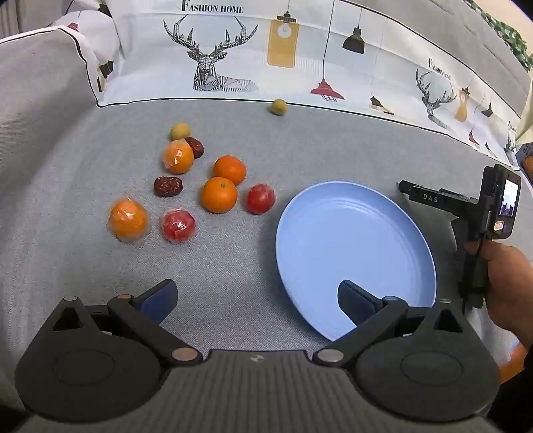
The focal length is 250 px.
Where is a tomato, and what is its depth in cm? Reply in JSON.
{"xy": [262, 197], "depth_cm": 26.2}
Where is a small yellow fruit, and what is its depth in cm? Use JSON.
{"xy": [180, 131], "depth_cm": 30.1}
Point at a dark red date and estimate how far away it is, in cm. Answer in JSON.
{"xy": [165, 185], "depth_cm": 25.3}
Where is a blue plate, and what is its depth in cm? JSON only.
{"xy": [339, 230], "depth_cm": 27.5}
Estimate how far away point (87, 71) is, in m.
0.27
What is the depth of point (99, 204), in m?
0.24
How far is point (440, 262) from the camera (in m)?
0.28
